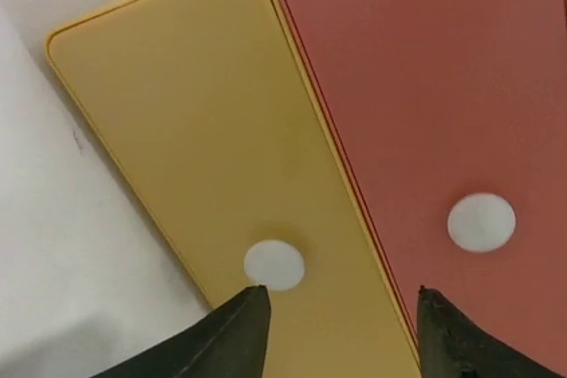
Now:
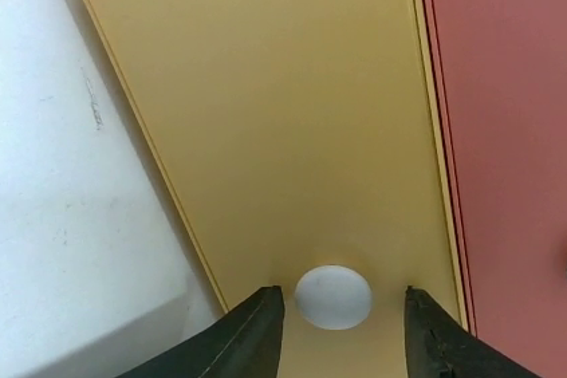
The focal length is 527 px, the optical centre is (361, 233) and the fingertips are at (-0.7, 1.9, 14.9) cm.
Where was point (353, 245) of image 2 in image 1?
[285, 222]
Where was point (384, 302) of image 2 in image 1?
[317, 264]
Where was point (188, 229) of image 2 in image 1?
[158, 225]
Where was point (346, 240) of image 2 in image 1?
[278, 218]
